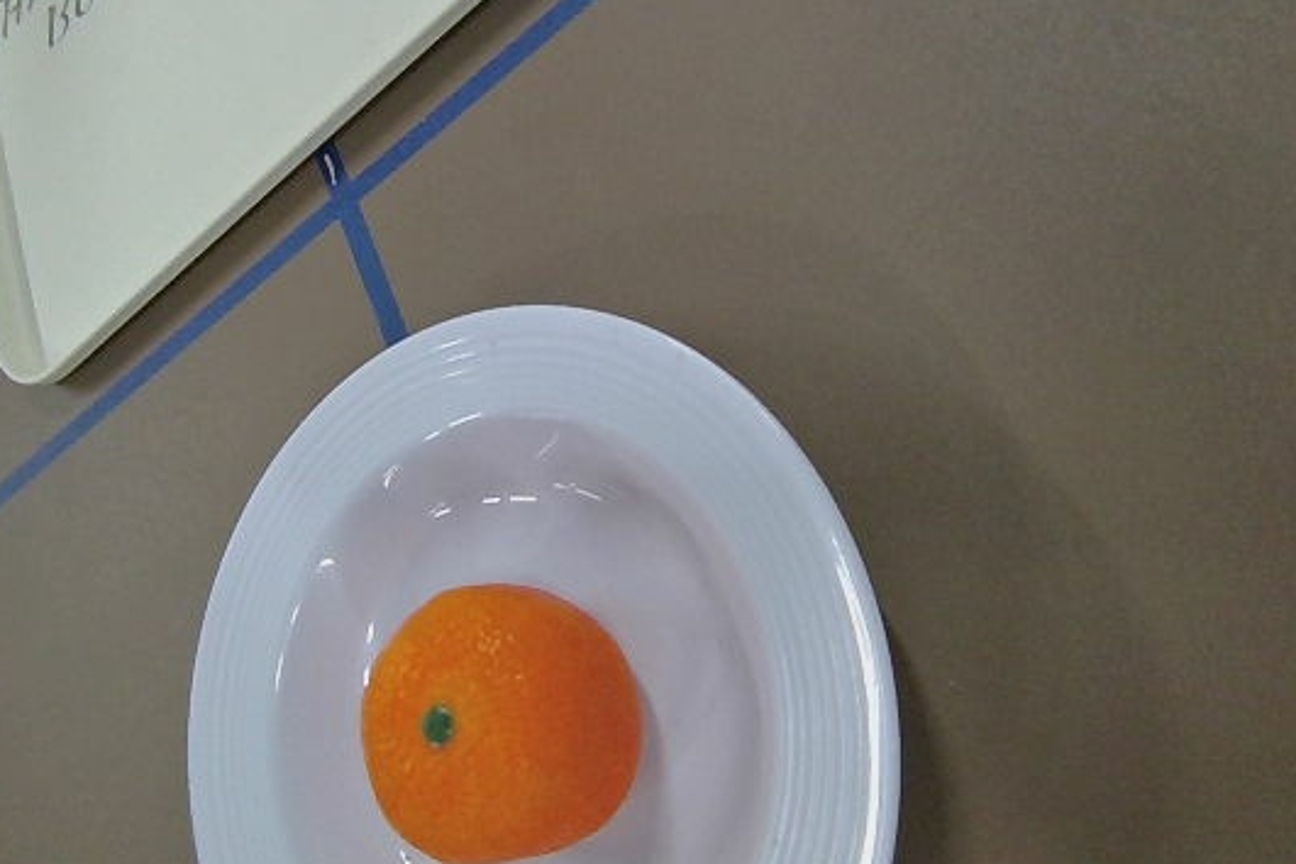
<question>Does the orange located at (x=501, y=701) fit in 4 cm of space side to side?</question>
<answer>No</answer>
